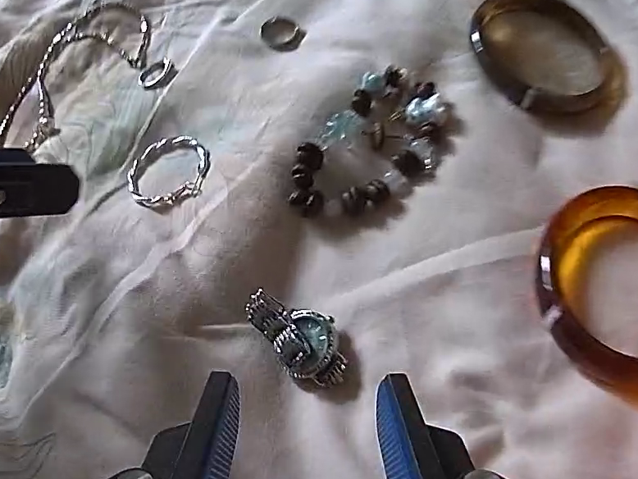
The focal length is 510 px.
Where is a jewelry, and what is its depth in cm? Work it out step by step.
Position in the image: (305, 337)
Opposite edges: (252, 324), (346, 362)
Span in pixels = √((346 − 252)² + (362 − 324)²) = 101 px
True span ≈ 3.7 cm
Depth = focal length × true span / span in pixels = 510 × 3.7 / 101 = 18.7 cm
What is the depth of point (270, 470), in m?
0.15
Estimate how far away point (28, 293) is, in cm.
19.8
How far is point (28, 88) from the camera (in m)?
0.27
